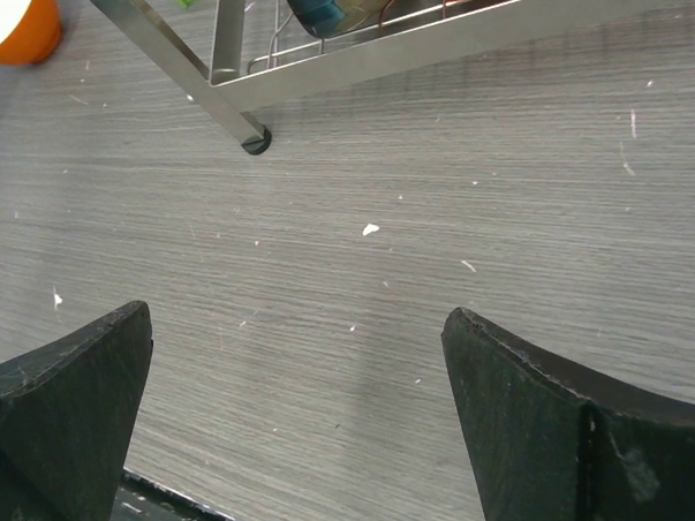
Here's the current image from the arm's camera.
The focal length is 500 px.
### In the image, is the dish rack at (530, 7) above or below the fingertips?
above

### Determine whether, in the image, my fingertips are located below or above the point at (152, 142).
below

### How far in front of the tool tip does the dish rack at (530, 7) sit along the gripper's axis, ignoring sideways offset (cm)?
about 15.4 cm

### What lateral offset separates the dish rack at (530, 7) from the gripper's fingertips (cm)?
10.8 cm right

